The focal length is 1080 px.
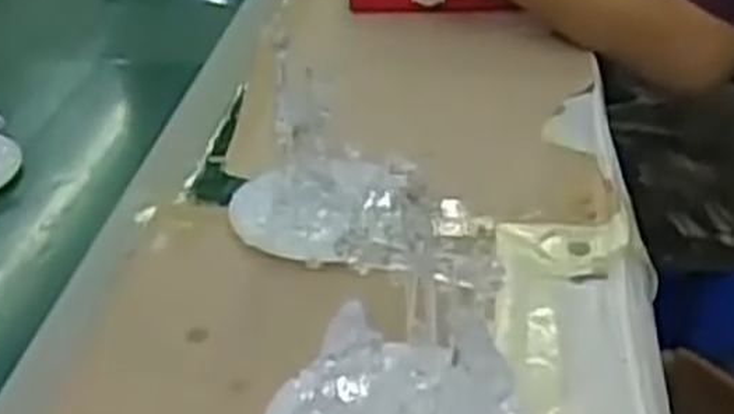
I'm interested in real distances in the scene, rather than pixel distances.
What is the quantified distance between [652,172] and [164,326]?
1.871 feet

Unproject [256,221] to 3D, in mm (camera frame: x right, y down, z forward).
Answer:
(-72, 10, 708)

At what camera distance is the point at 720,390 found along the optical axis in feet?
3.56

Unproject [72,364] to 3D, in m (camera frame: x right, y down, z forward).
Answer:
(-0.156, 0.083, 0.578)

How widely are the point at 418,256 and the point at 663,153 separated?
57.4cm

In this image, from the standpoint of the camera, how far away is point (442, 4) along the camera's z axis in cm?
103.1

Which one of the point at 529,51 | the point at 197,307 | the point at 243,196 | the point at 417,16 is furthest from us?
the point at 417,16

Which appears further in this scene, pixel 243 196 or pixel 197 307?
pixel 243 196

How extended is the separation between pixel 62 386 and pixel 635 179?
633mm

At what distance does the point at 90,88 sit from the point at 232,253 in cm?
33.4

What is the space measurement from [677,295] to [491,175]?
0.32m

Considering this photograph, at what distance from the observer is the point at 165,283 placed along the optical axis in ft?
2.11

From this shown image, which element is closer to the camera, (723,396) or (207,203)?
(207,203)

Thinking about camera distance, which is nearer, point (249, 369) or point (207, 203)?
point (249, 369)

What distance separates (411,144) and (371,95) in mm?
64

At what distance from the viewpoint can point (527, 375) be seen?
1.829 ft

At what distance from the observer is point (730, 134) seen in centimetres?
101.2

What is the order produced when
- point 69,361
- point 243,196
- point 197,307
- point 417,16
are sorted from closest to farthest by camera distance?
point 69,361
point 197,307
point 243,196
point 417,16

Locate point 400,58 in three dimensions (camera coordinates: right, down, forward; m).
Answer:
(0.030, -0.131, 0.951)

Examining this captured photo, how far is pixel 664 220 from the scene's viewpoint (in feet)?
3.40

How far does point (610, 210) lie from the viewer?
694mm

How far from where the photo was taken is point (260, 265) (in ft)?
2.21

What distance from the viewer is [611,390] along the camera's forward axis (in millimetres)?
567
